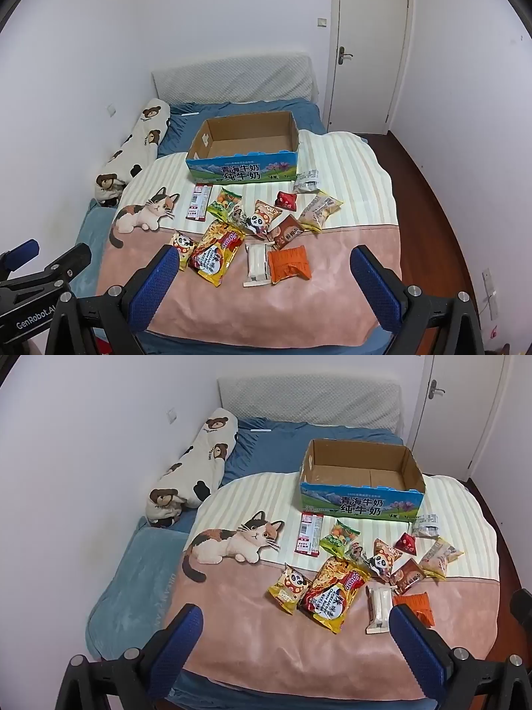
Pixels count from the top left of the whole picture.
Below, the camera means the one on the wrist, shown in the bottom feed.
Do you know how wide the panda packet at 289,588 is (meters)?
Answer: 0.065 m
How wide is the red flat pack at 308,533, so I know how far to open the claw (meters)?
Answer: 0.057 m
